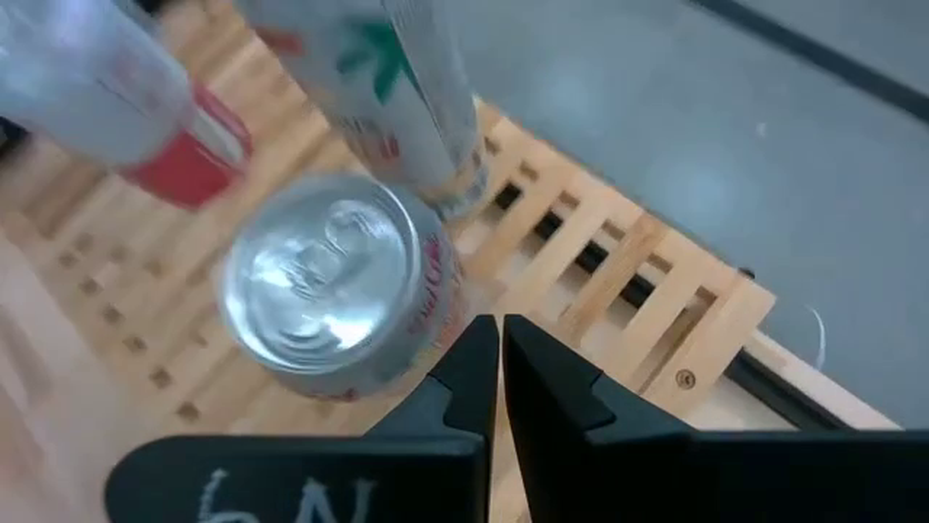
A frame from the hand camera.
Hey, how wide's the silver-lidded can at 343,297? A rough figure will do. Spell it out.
Six centimetres.
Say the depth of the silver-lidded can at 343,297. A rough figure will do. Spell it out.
Twelve centimetres.
